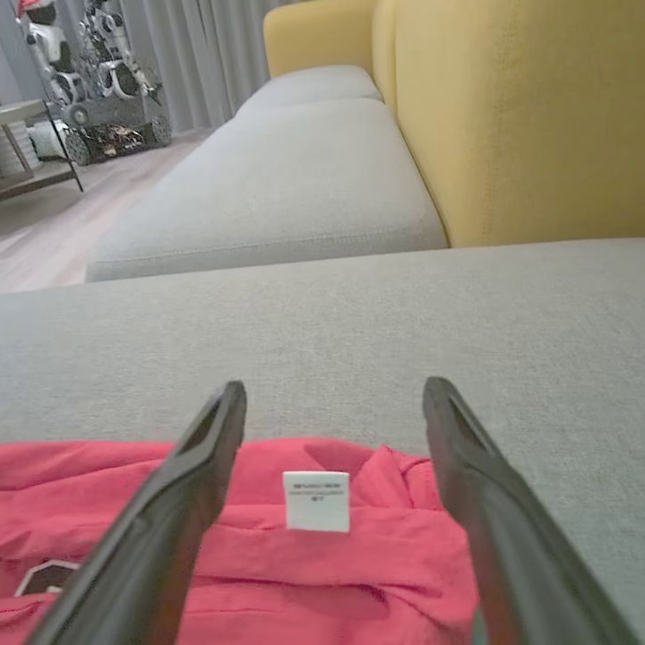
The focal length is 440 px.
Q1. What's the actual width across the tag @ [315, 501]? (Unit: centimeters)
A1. 2.6 cm

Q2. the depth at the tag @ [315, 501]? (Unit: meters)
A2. 0.184 m

